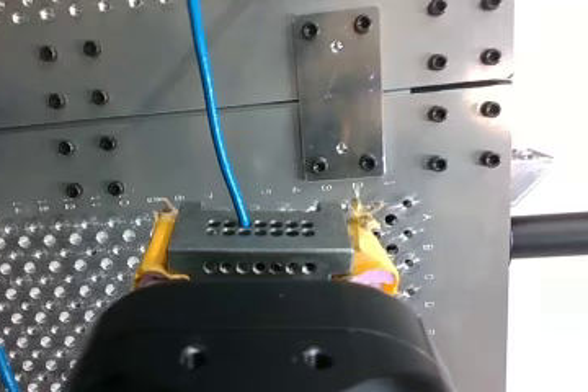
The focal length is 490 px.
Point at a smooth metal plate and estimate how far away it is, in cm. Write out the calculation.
Location: (337, 56)
Endpoints: (300, 95), (381, 92)
Span in the image = sqrt((381 - 300)^2 + (95 - 92)^2) = 81 px
Actual span ≈ 4.9 cm
Depth = focal length * actual span / span in the image = 490 * 4.9 / 81 = 29.6 cm
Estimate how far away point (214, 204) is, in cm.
33.2
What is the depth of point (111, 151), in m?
0.335
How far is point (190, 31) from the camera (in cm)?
30.8
